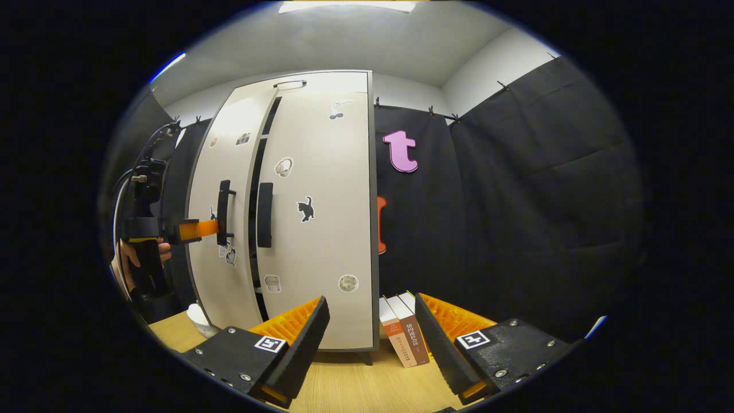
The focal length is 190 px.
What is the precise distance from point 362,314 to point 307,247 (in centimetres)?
20.6

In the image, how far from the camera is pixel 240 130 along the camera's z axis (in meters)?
0.366

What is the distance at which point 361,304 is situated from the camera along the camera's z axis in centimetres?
34.8

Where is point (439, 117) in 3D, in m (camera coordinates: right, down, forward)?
(0.462, -0.681, 0.972)

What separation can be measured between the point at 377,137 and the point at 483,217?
28.65 inches

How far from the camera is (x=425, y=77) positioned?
1423 millimetres

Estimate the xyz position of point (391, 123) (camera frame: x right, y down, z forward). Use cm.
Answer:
(14.1, -57.5, 94.3)

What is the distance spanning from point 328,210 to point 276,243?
5.33 inches

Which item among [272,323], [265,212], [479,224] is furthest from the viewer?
[479,224]

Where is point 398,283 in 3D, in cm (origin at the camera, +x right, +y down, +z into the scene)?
(15.0, 39.3, 80.9)

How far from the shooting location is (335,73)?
1.478 feet

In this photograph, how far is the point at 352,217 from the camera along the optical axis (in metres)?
0.371

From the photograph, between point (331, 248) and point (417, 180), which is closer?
point (331, 248)

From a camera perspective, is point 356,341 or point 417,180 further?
point 417,180

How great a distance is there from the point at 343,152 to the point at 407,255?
638 millimetres

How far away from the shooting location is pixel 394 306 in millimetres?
485

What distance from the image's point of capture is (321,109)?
1.323 feet

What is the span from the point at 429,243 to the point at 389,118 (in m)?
0.819

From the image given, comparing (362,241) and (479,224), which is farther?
(479,224)

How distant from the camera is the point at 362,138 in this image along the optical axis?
399 mm

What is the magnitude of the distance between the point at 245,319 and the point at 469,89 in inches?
82.90

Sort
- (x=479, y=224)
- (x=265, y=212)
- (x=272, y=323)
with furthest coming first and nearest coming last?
(x=479, y=224) > (x=265, y=212) > (x=272, y=323)

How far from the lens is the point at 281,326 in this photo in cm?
8.9
